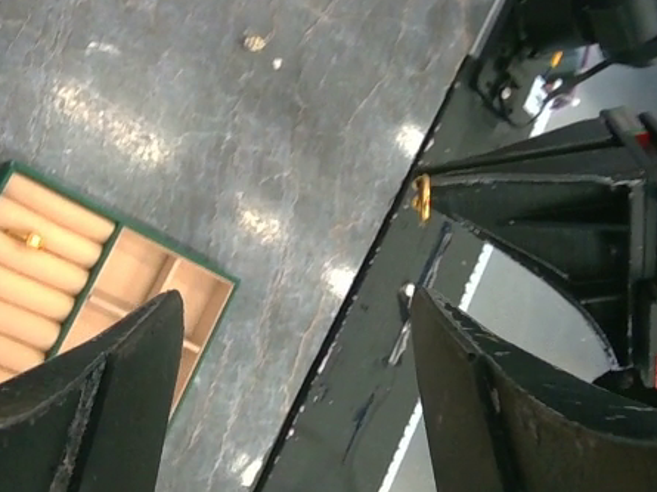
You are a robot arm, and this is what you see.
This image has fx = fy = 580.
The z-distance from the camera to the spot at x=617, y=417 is 6.9 centimetres.
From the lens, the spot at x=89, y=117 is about 33.3 centimetres away.
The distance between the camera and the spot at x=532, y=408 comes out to 7.4 centimetres.
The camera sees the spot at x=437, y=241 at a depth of 51.8 centimetres.
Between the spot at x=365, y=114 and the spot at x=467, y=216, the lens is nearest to the spot at x=467, y=216.
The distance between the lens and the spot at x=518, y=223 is 24.1 centimetres.
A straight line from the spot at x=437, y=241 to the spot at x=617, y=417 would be 45.4 centimetres long.
